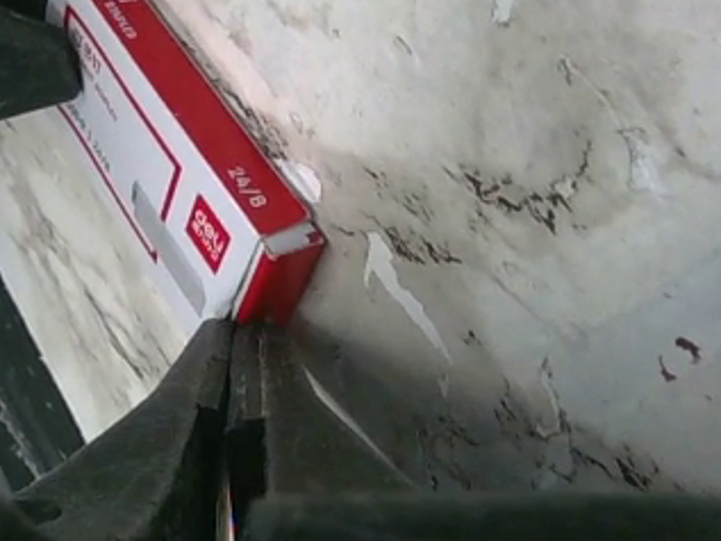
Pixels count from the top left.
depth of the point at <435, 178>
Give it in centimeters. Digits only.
11
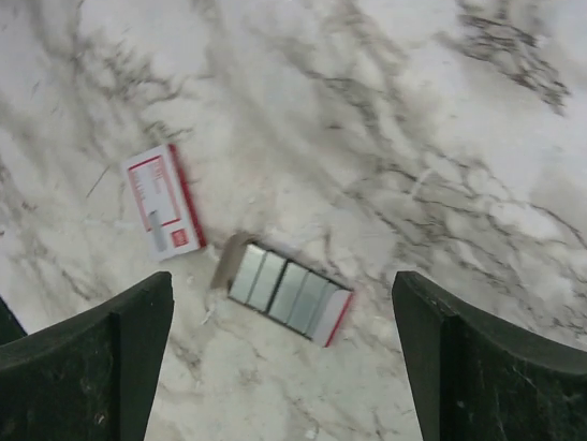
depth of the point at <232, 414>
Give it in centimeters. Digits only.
28
